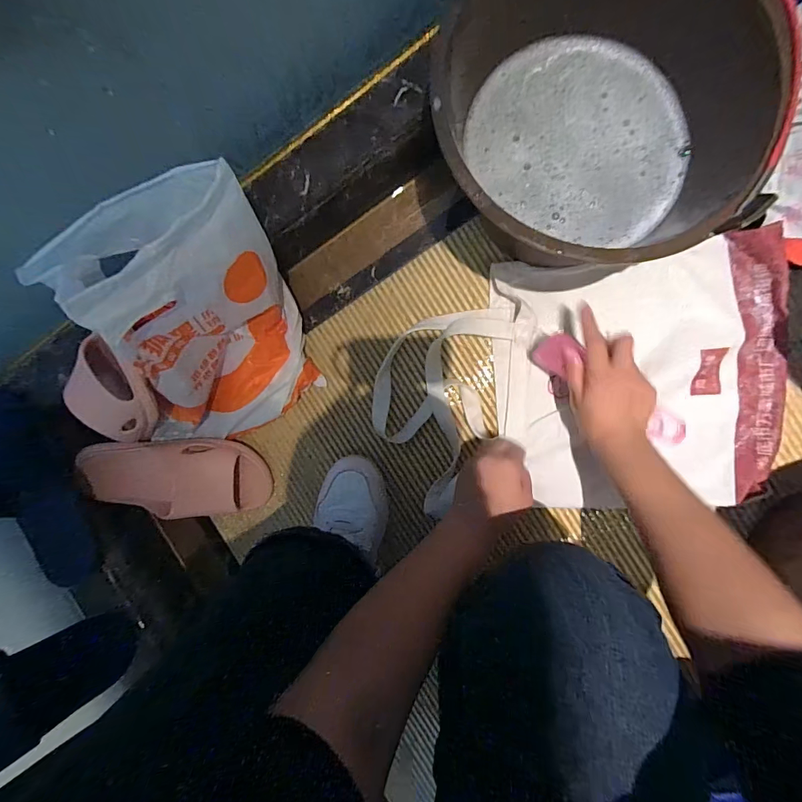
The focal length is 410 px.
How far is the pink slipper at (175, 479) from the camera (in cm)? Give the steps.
Opposite edges: (84, 482), (273, 475)
Actual size across the line of sight ≈ 26.6 cm
Apparent size = sqrt((273 - 84)^2 + (482 - 475)^2) = 189 px
Depth = focal length * actual size / apparent size = 410 * 26.6 / 189 = 57.7 cm
